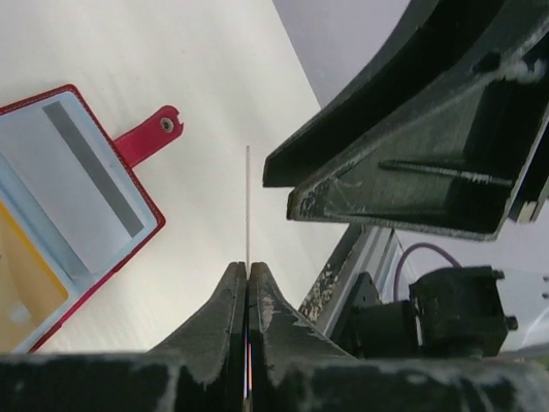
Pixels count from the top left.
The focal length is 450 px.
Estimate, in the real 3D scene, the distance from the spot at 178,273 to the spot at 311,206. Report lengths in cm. About 16.3 cm.
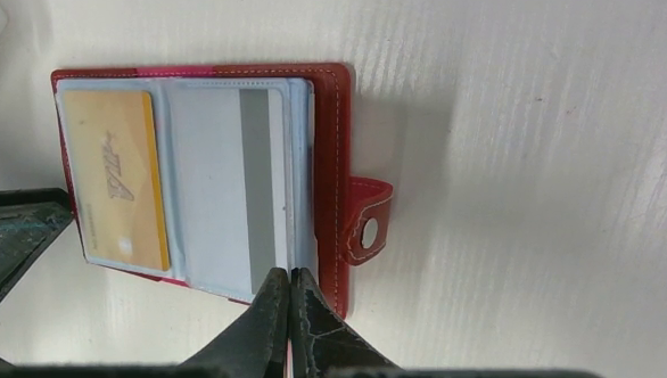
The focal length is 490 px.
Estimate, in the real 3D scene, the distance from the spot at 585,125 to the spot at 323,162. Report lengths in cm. About 8.5 cm.
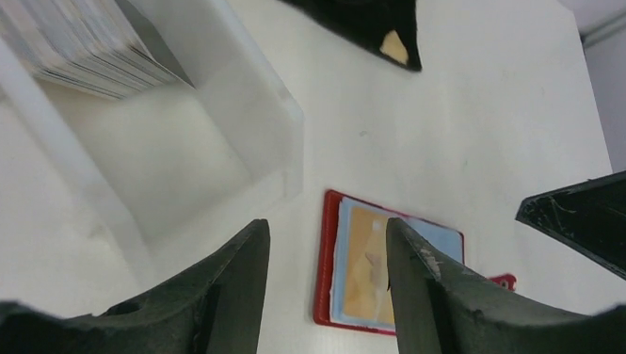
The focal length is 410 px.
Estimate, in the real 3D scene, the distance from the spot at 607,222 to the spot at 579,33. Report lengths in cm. About 75.0 cm.
